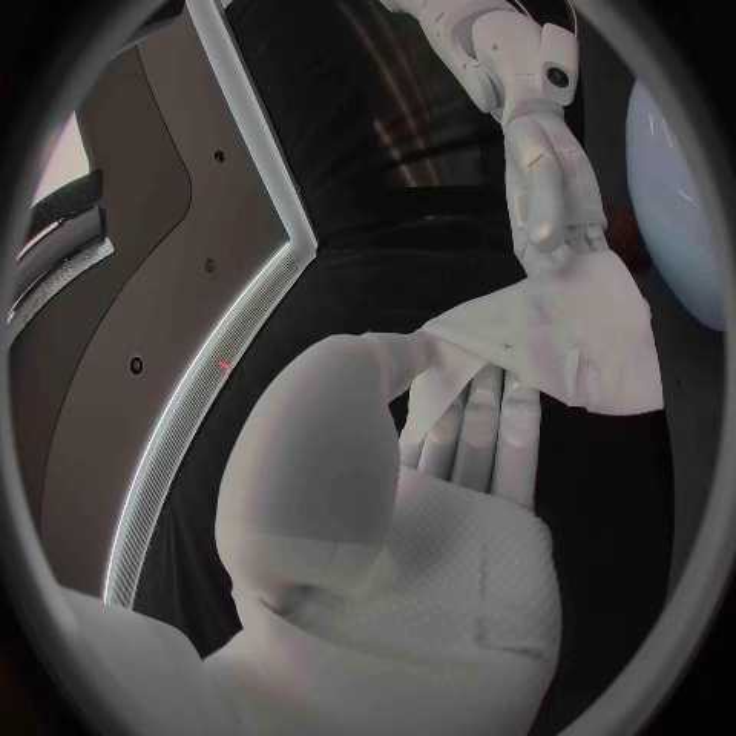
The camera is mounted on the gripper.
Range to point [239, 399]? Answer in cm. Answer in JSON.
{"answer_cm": 97.6}
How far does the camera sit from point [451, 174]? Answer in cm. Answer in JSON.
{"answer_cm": 86.7}
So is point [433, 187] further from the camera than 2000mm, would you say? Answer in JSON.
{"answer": false}
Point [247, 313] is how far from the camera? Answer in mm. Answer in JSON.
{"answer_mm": 1145}
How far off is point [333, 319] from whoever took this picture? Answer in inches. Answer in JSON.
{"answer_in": 39.5}
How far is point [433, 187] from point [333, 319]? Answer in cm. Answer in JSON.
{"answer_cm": 79.9}
